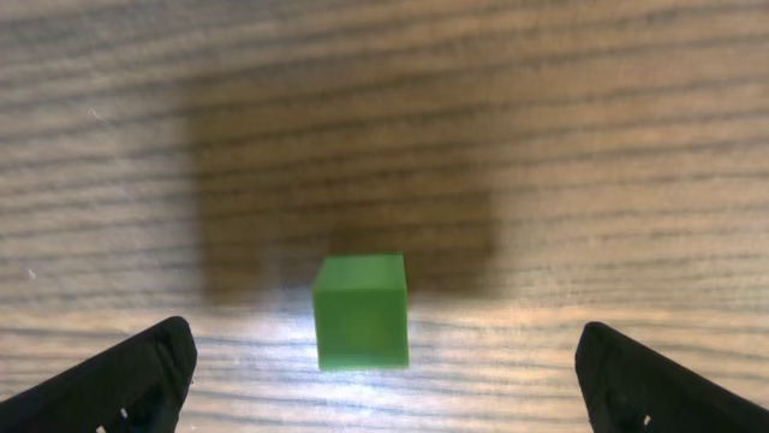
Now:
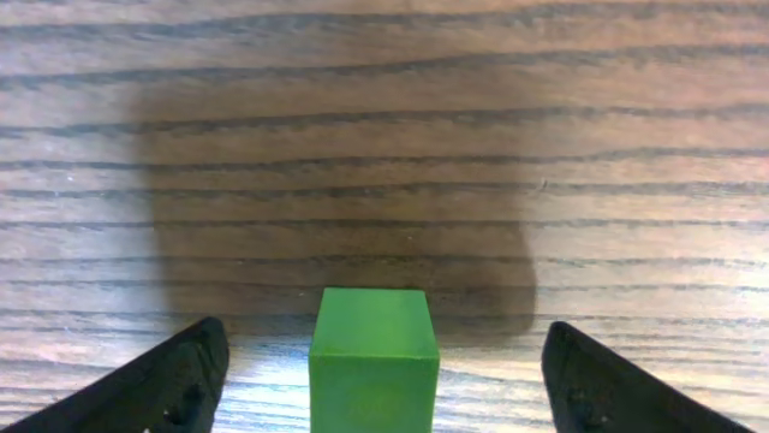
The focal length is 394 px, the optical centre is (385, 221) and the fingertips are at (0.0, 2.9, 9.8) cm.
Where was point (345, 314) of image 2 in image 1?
[337, 268]
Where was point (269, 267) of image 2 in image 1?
[283, 246]
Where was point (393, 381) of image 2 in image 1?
[371, 307]
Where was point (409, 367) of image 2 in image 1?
[384, 294]
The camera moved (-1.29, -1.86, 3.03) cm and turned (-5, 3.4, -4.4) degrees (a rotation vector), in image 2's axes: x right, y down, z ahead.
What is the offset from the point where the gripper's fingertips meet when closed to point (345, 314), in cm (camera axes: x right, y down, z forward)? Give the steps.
In image 1: (337, 268)
Lens distortion: small
Without the rotation = (337, 268) rotated by (5, -3.4, 4.4) degrees = (311, 229)
Parallax in y = 229 - 314 = -85 px
Pixels from centre = 229 - 221 = 8 px
Depth = (focal length × move down - pixels from centre × move ahead) / parallax = (394 × (-1.86) - 8 × 3.03) / (-85) = (-732.84 - 24.24) / (-85) = -757.08 / (-85) = 8.9 cm
Right of the camera = (x - centre x) × depth / focal length = (345 - 385) × 8.9 / 394 = -0.9 cm
Down from the camera = (y - centre y) × depth / focal length = (314 - 221) × 8.9 / 394 = 2.1 cm
From the fingertips = (right, down, depth) - fingertips = (-0.9, 2.1, 8.9) - (0.0, 2.9, 9.8) = (-0.9, -0.8, -0.9) cm
Between the fingers? maybe
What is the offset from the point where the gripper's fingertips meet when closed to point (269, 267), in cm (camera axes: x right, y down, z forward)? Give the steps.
In image 1: (283, 246)
Lens distortion: small
Without the rotation = (283, 246) rotated by (5, -3.4, 4.4) degrees = (257, 203)
Parallax in y = 203 - 267 = -64 px
Pixels from centre = 203 - 221 = -18 px
Depth = (focal length × move down - pixels from centre × move ahead) / parallax = (394 × (-1.86) - (-18) × 3.03) / (-64) = (-732.84 - (-54.54)) / (-64) = -678.3 / (-64) = 10.6 cm
Right of the camera = (x - centre x) × depth / focal length = (269 - 385) × 10.6 / 394 = -3.1 cm
Down from the camera = (y - centre y) × depth / focal length = (267 - 221) × 10.6 / 394 = 1.2 cm
From the fingertips = (right, down, depth) - fingertips = (-3.1, 1.2, 10.6) - (0.0, 2.9, 9.8) = (-3.1, -1.7, 0.8) cm
Between the fingers? maybe
